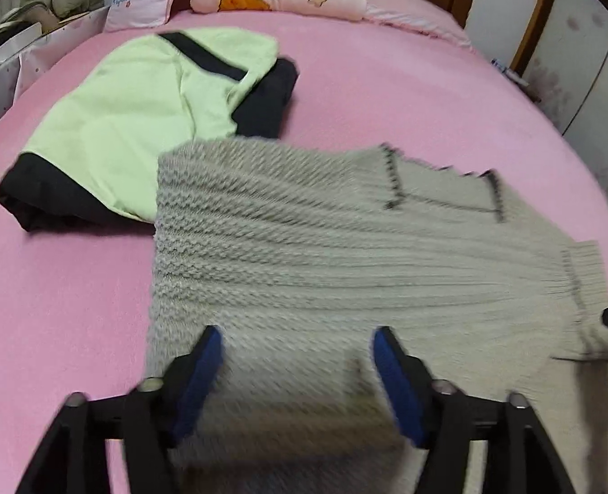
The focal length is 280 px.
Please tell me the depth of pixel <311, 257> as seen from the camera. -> About 6.6 inches
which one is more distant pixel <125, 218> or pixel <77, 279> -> Pixel <125, 218>
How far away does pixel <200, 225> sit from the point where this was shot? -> About 6.0 inches
